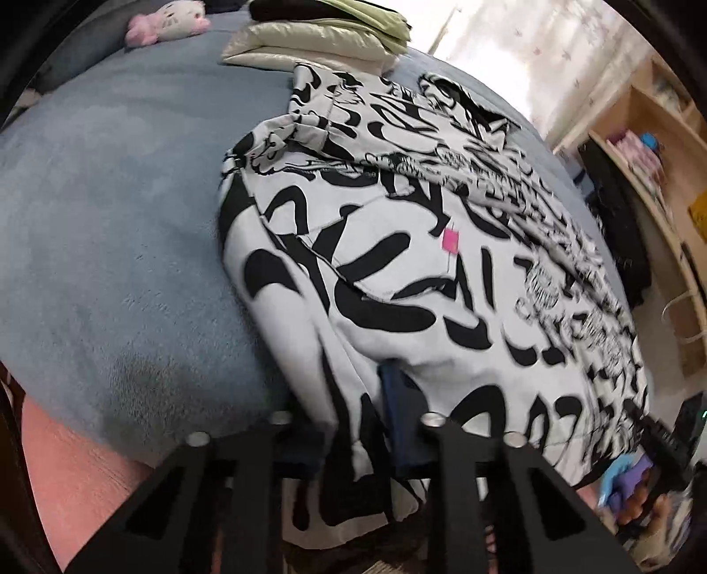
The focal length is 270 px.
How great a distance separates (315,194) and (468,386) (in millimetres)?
158

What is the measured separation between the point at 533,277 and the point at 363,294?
0.621 ft

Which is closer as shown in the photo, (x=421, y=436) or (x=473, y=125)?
(x=421, y=436)

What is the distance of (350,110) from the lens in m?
0.275

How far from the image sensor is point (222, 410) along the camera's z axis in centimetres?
10.6

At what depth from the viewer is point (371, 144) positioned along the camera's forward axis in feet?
0.752

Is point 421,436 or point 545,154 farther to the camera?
point 545,154

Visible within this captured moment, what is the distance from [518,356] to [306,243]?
0.160 m

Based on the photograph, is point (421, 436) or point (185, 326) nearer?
point (421, 436)

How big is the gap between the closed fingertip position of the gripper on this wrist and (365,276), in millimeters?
53

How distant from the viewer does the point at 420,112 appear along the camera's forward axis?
1.121 ft

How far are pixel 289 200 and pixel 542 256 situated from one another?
31.6 cm

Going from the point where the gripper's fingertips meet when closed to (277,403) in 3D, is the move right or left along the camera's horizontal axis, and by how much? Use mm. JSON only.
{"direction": "left", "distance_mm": 34}

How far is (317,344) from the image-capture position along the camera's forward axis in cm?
10.0

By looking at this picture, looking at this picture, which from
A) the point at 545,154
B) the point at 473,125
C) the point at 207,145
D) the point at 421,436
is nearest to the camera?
the point at 421,436

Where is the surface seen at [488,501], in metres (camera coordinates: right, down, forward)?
(0.039, 0.058, 0.054)

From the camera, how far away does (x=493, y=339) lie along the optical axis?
154 millimetres

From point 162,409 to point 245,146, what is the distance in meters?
0.167

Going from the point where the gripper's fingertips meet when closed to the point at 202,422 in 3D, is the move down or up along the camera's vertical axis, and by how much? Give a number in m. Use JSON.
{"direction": "down", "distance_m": 0.021}

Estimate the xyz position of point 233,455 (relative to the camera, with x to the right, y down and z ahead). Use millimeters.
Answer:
(-32, 42, 59)

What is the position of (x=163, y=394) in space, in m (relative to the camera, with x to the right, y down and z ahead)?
(-0.088, 0.044, 0.099)

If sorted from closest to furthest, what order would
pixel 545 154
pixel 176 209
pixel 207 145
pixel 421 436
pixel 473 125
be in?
pixel 421 436, pixel 176 209, pixel 207 145, pixel 473 125, pixel 545 154

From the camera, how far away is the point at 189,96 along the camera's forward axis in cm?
21.2

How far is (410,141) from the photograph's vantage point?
29.2 centimetres

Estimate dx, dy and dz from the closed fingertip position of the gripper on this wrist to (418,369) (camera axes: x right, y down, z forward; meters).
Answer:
(0.030, -0.003, -0.012)

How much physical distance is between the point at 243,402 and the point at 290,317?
50 mm

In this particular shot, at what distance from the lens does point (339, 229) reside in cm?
17.1
